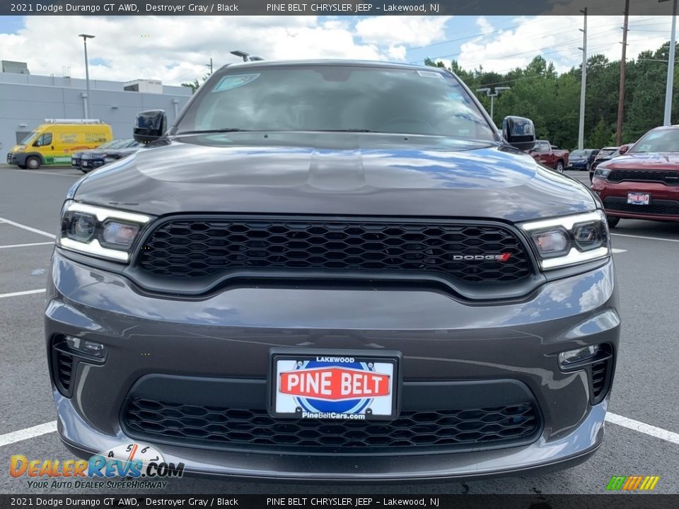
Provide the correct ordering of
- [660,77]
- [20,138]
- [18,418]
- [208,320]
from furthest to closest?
[660,77] → [20,138] → [18,418] → [208,320]

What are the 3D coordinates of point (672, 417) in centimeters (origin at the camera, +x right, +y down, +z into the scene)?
(154, 75, 274)

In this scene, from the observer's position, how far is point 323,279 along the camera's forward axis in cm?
166

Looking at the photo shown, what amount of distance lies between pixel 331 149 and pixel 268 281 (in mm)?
713

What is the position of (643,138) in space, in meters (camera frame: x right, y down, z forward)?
(4.66, -1.77, 9.10)

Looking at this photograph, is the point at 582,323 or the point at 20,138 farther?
the point at 20,138

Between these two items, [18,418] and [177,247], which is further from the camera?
[18,418]

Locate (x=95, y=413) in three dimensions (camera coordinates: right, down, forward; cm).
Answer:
(-69, 45, 167)

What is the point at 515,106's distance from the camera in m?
72.9

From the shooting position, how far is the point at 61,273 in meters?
1.78

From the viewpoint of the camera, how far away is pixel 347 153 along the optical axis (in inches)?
82.7

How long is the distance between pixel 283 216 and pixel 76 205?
2.29 ft

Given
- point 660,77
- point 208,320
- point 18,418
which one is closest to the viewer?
point 208,320

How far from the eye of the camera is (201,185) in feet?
5.76

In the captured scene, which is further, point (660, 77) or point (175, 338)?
point (660, 77)

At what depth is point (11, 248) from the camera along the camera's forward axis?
7.05 m

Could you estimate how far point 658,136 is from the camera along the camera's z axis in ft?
29.5

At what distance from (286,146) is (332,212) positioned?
0.64m

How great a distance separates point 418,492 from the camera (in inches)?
81.4

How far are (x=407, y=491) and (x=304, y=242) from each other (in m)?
1.01

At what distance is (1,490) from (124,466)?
0.73 meters

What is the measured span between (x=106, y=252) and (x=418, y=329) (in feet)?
3.08

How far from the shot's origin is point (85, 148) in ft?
101
